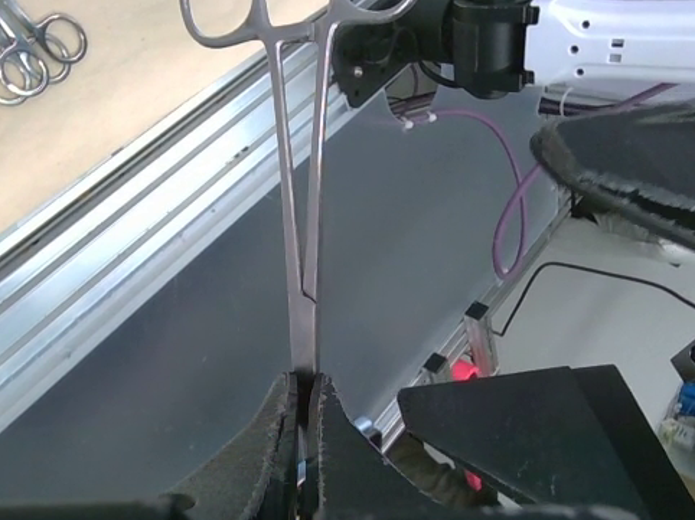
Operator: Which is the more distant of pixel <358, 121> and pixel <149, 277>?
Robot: pixel <358, 121>
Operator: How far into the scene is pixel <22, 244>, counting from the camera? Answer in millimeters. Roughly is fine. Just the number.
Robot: 360
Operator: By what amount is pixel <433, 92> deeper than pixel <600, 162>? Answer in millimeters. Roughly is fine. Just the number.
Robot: 536
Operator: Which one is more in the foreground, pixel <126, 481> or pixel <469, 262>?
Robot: pixel <126, 481>
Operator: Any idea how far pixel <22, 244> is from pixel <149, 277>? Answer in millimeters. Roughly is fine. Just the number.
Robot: 99
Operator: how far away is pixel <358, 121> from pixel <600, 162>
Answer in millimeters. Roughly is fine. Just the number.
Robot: 492
